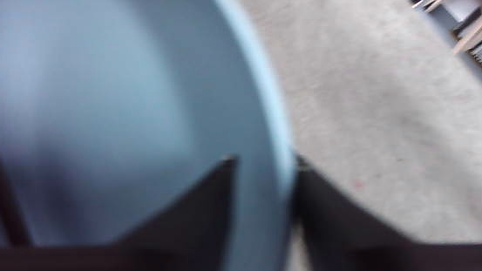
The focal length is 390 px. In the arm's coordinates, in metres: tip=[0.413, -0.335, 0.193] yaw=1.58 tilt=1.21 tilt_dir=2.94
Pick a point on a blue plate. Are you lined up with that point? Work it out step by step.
Blue plate: pixel (111, 98)
Spot straight below the gripper: (267, 185)
Error right in the image ≈ -0.051 m
Error up in the image ≈ 0.062 m
Image right, in the arm's axes = (cos(yaw), sin(yaw)) = (cos(1.58), sin(1.58)) = (-0.009, 1.000)
Image up, in the arm's axes = (-sin(yaw), cos(yaw)) = (-1.000, -0.009)
Move = error right * image right + error up * image up = -0.051 * (-0.009, 1.000) + 0.062 * (-1.000, -0.009) = (-0.062, -0.052) m
New position = tip + move = (0.413, -0.335) + (-0.062, -0.052) = (0.351, -0.387) m
Distance to move = sqrt((-0.062)^2 + (-0.052)^2) = 0.081 m
Lined up (within 0.02 m)? 0.081 >= 0.02, so no
